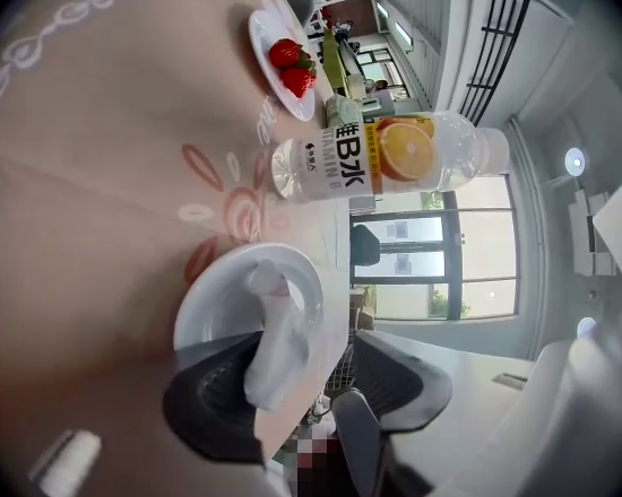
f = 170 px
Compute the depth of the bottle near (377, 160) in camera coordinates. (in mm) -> 105
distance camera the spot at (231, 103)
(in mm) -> 97
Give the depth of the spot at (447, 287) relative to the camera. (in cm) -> 307.2
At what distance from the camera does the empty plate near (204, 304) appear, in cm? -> 7.1
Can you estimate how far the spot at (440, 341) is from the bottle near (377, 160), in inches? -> 171.4
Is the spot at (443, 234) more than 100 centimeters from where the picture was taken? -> yes
